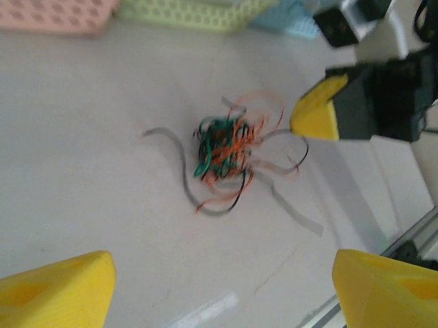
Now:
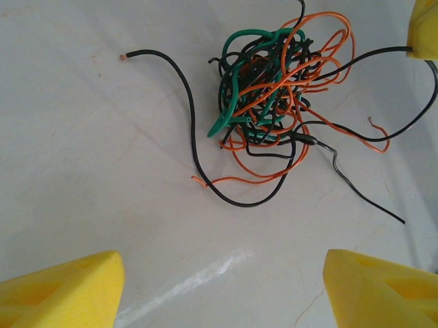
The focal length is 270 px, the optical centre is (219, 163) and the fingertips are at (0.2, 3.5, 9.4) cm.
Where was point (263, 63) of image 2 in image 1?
[223, 134]
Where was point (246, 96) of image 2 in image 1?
[214, 153]
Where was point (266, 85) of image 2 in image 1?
[225, 147]
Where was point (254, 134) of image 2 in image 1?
[221, 171]
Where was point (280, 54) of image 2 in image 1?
[232, 130]
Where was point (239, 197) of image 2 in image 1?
[215, 210]
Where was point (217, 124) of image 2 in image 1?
[199, 169]
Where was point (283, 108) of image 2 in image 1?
[236, 158]
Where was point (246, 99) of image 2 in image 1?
[215, 154]
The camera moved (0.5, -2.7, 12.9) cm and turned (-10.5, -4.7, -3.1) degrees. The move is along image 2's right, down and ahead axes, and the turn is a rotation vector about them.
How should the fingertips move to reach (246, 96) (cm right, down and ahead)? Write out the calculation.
In image 1: (214, 153)
Lens distortion: small
Corrected for the turn = (214, 153) rotated by (10.5, 4.7, 3.1) degrees = (238, 103)
Parallax in x = 238 − 246 = -8 px, too small to triangulate
Depth by eye ≈ 16.6 cm
Right of the camera = (x − centre x) × depth / focal length = (246 − 219) × 16.6 / 270 = 1.7 cm
Down from the camera = (y − centre y) × depth / focal length = (96 − 163) × 16.6 / 270 = -4.1 cm
From the fingertips = (right, down, depth) − fingertips = (1.7, -4.1, 16.6) − (0.2, 3.5, 9.4) = (1.5, -7.6, 7.2) cm
Would the fingertips close on that exact spot? no
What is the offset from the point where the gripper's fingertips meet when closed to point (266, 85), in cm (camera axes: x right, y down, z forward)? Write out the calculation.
In image 1: (225, 147)
Lens distortion: small
Corrected for the turn = (225, 147) rotated by (10.5, 4.7, 3.1) degrees = (250, 97)
Parallax in x = 250 − 266 = -16 px
Pixels from centre = 250 − 219 = 31 px
Depth = (focal length × move right − pixels from centre × move ahead) / parallax = (270 × 0.5 − 31 × 12.9) / (-16) = (135 − 399.9) / (-16) = -264.9 / (-16) = 16.6 cm
Right of the camera = (x − centre x) × depth / focal length = (266 − 219) × 16.6 / 270 = 2.9 cm
Down from the camera = (y − centre y) × depth / focal length = (85 − 163) × 16.6 / 270 = -4.8 cm
From the fingertips = (right, down, depth) − fingertips = (2.9, -4.8, 16.6) − (0.2, 3.5, 9.4) = (2.7, -8.3, 7.2) cm
Would the fingertips close on that exact spot? no
